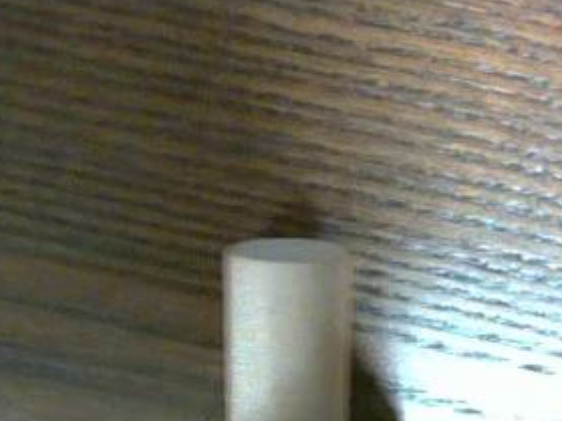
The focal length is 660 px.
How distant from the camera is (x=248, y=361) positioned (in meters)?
0.080

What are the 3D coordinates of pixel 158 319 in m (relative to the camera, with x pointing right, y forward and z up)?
(-0.017, 0.092, -0.015)

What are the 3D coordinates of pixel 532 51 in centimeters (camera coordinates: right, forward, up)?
(3.3, 8.5, 2.1)

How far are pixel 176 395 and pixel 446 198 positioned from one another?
0.156 ft

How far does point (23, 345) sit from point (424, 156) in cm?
6.2

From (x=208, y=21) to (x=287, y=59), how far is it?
1.1 cm

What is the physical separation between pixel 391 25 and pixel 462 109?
0.014m

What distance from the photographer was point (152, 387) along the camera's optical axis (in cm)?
9.4

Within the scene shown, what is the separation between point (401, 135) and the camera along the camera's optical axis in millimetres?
87

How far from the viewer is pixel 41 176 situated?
8.8 centimetres

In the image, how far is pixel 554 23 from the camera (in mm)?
84

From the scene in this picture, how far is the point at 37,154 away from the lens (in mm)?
87

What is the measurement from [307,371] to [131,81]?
0.142ft

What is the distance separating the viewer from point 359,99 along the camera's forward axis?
8.6cm

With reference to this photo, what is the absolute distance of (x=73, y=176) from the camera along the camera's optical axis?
8.7 centimetres

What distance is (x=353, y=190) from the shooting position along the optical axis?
88 mm

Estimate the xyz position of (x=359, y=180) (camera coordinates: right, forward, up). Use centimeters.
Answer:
(1.1, 8.8, 0.4)

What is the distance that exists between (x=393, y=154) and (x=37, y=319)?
5.5 centimetres
